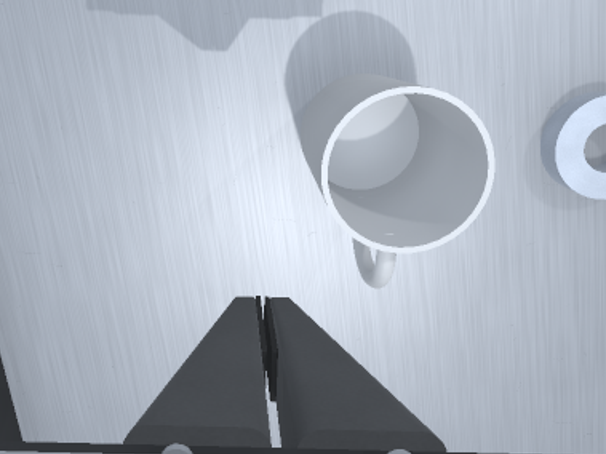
the mug at <395, 165> z distance from camera: 38.3 cm
point <582, 179> depth: 38.1 cm
3D distance between the mug at <395, 165> and point <582, 179>: 11.4 cm
farther from camera (point <326, 75> vs point <578, 389>): point <578, 389>
point <269, 8> depth estimate: 34.7 cm
line length point <578, 389> to point <597, 299>: 7.0 cm
line length point <326, 75> to point <555, 173>: 15.9 cm
